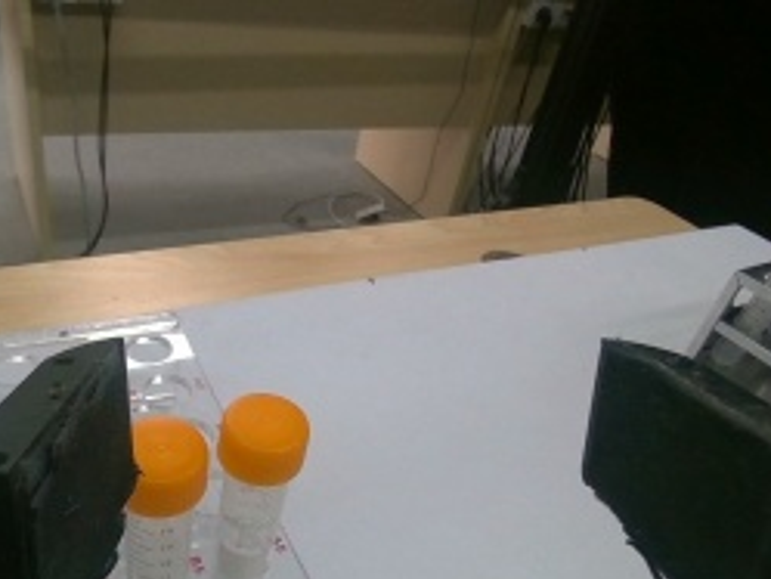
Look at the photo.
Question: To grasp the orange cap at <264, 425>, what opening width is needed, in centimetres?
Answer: 2.0 cm

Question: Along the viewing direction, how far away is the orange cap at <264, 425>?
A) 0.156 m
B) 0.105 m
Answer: A

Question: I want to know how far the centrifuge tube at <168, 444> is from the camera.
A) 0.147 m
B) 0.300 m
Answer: A

